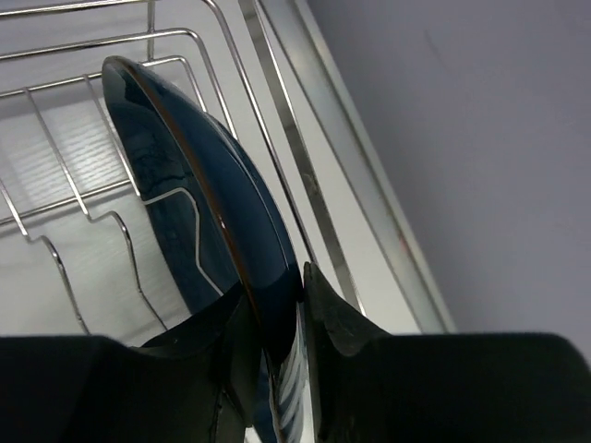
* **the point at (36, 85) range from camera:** 217 millimeters
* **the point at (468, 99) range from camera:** 252 millimeters
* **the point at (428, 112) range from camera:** 283 millimeters
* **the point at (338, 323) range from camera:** 85 millimeters
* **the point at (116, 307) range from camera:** 236 millimeters
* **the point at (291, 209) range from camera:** 294 millimeters
